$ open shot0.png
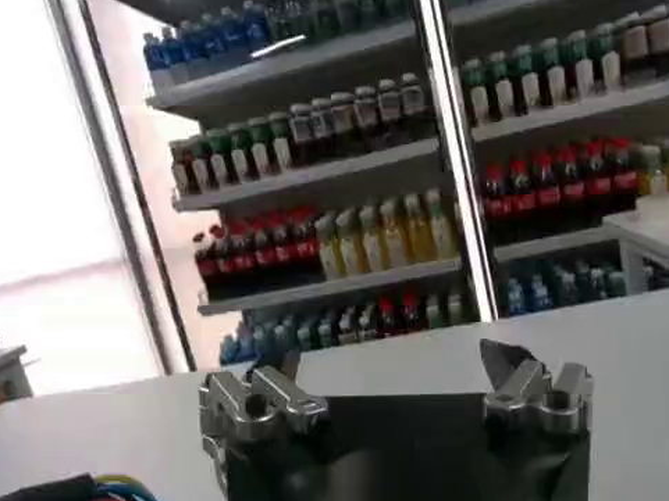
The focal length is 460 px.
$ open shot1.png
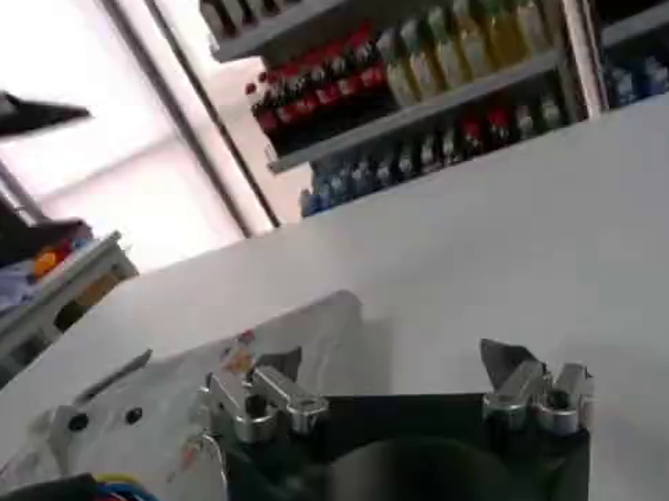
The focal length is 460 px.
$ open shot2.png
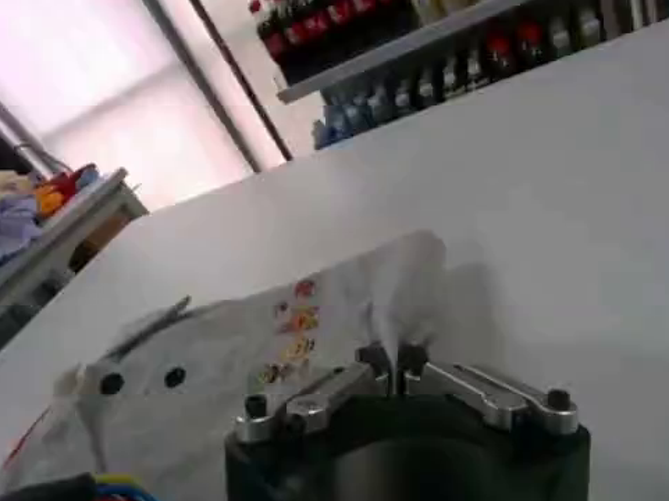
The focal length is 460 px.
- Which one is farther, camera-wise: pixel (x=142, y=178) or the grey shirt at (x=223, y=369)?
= pixel (x=142, y=178)
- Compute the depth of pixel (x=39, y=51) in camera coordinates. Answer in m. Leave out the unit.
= 2.31
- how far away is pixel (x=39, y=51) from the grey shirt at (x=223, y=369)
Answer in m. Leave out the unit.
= 2.59
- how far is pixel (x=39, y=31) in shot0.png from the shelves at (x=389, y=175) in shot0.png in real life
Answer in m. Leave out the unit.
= 1.81
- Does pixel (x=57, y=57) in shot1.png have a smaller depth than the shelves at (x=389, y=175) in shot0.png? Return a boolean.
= False
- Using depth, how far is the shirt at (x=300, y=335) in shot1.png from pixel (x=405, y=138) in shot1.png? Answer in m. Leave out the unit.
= 1.27
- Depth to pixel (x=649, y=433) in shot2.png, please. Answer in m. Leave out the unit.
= 0.16
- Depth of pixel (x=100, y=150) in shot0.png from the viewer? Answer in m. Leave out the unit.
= 2.29
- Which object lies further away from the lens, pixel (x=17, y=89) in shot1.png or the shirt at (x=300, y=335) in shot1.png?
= pixel (x=17, y=89) in shot1.png
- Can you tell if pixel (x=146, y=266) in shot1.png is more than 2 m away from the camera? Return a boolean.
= True
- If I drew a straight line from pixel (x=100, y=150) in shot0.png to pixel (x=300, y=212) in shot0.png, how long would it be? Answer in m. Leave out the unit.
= 1.29
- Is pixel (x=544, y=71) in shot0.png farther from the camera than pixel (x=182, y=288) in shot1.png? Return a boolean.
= True
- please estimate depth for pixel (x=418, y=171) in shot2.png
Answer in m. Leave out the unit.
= 0.42
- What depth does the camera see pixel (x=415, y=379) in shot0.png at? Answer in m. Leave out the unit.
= 0.52
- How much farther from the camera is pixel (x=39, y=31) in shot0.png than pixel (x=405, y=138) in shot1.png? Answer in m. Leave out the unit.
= 0.73
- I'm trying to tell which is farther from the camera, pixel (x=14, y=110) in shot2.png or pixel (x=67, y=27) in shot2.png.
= pixel (x=14, y=110) in shot2.png
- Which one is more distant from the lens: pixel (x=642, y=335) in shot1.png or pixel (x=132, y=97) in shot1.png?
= pixel (x=132, y=97) in shot1.png
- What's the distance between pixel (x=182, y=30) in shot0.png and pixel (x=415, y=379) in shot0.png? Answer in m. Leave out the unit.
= 1.44
